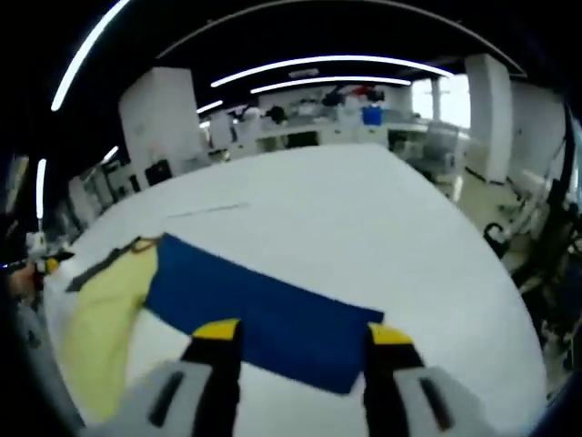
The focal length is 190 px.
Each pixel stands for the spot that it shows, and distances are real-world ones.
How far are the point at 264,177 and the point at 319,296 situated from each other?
466 mm

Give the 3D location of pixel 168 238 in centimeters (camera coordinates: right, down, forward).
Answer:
(-29.1, 0.8, 35.3)

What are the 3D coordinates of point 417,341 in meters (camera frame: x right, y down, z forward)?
(0.109, 0.099, 0.130)

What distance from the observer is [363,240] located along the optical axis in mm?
261

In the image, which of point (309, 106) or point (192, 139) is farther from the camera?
point (309, 106)

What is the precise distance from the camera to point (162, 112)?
5.781 feet

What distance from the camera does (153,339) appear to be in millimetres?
159

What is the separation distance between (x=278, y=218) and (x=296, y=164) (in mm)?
373

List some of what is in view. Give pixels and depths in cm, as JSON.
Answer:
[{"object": "blue sleeve", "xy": [255, 305], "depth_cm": 19.7}]

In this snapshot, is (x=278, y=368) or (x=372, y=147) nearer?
(x=278, y=368)

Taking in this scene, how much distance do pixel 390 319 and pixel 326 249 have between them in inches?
5.05

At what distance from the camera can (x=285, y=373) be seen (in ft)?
0.430

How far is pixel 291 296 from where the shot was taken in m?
0.202

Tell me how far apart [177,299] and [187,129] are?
10.287 feet

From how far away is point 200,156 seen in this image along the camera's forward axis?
2.540 metres

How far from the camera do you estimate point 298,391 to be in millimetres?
116

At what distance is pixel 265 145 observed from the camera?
7.759 feet

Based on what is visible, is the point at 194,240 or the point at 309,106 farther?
the point at 309,106
